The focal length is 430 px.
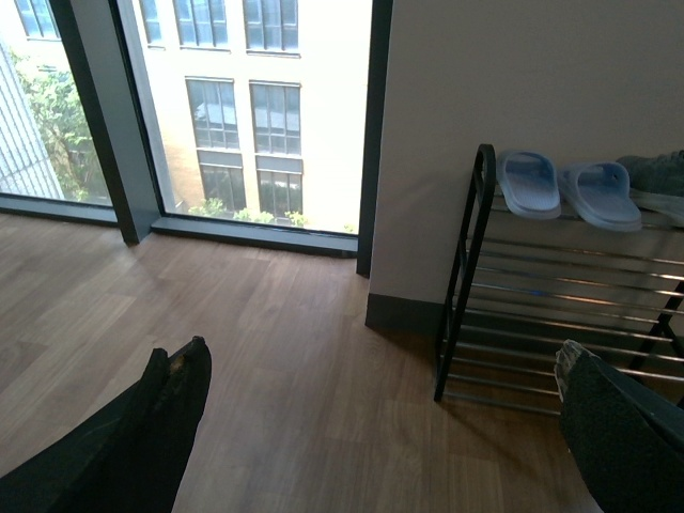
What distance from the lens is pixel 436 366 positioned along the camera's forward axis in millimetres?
982

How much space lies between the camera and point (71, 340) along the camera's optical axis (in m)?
1.053

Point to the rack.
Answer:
(556,310)

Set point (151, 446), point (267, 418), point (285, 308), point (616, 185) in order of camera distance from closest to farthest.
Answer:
point (151, 446) → point (616, 185) → point (267, 418) → point (285, 308)

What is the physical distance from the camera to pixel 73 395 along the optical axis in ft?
3.031

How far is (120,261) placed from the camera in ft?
4.363

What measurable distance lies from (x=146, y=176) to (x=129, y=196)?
0.092m

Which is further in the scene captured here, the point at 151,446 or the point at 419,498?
the point at 419,498

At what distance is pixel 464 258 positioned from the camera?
79.7 cm

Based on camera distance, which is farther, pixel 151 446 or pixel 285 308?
pixel 285 308

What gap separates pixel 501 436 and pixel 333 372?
14.70 inches

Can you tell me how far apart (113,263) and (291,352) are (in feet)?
2.252

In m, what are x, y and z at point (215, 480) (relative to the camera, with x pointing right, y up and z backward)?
(-0.230, -0.399, -0.775)

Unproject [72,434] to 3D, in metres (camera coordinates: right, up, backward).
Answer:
(-0.043, -0.027, -0.067)

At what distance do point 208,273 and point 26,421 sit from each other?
0.564 m

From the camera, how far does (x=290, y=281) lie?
125.1cm

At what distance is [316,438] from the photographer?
84.1 centimetres

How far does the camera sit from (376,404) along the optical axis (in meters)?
0.903
